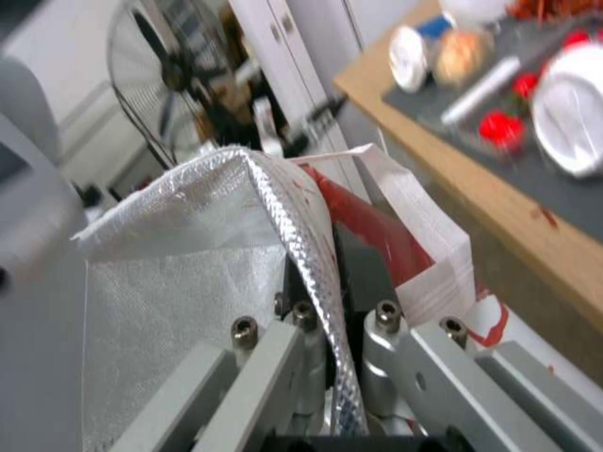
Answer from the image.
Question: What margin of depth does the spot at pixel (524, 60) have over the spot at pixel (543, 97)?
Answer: 15.2 cm.

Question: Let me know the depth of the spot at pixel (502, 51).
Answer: 49.4 cm.

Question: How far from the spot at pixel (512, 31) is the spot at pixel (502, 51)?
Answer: 4.6 cm.

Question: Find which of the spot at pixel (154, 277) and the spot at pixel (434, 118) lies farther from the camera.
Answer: The spot at pixel (434, 118).

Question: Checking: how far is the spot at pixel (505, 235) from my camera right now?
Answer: 31.5 cm.

